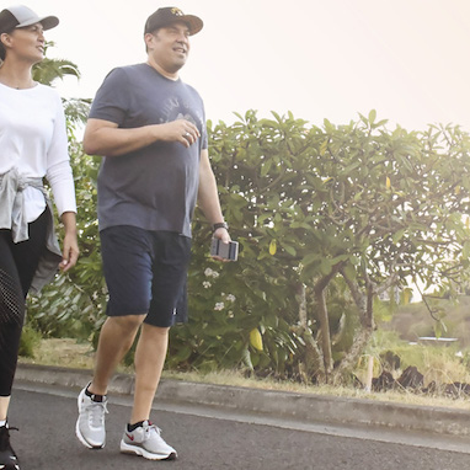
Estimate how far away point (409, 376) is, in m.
7.68
